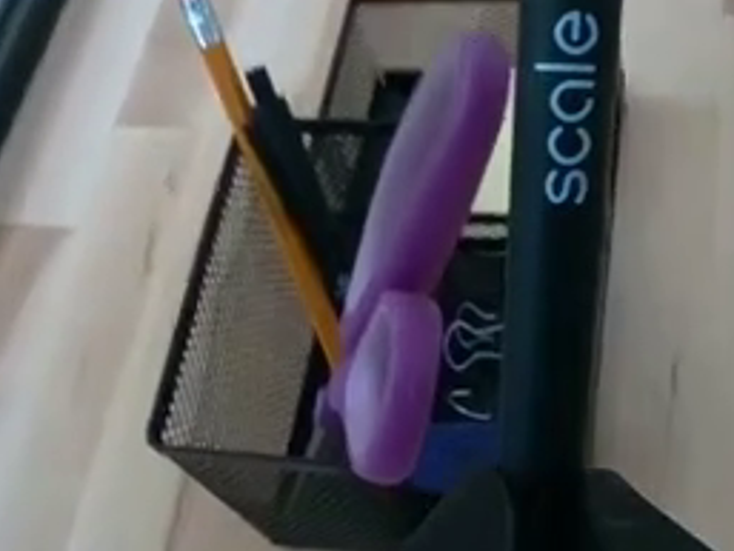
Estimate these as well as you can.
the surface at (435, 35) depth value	0.386 meters
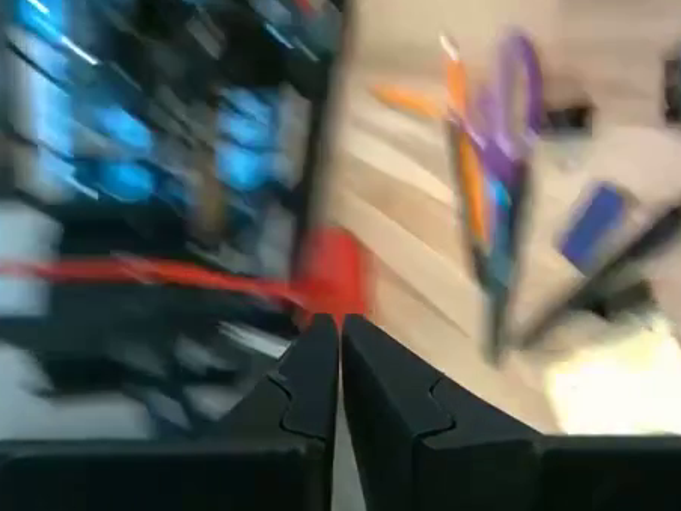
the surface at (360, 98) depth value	0.563 meters
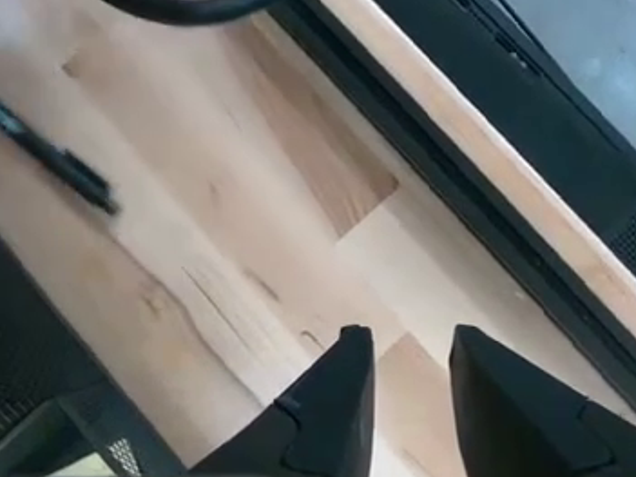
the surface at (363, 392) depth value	0.079 meters
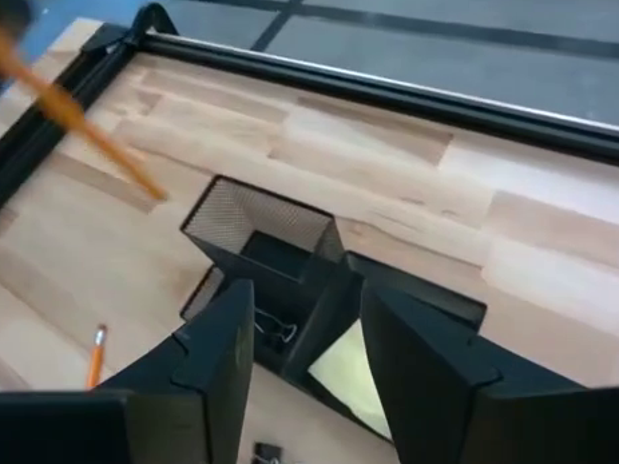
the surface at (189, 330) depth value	0.075 meters
